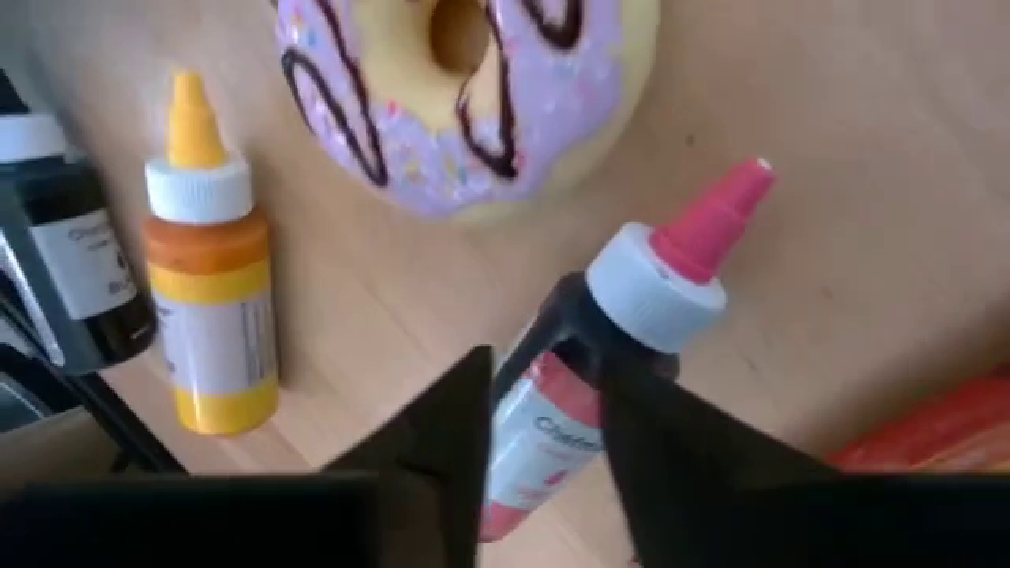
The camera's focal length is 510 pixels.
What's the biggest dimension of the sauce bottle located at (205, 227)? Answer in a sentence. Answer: Based on the photo, the length of the sauce bottle located at (205, 227) is estimated at 11.8 cm.
